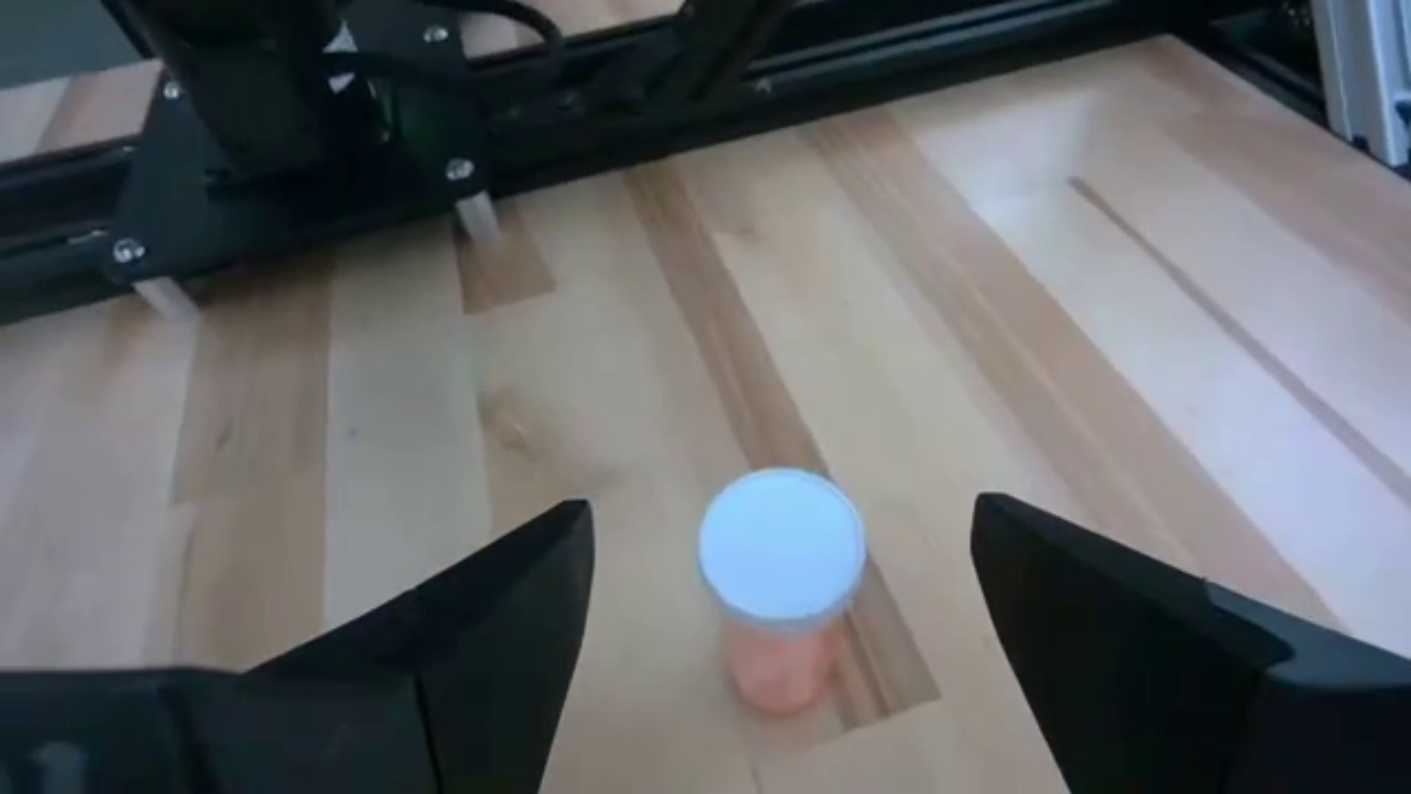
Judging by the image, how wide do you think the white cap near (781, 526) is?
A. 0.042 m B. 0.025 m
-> B
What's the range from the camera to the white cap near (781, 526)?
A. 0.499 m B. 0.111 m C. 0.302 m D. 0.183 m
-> B
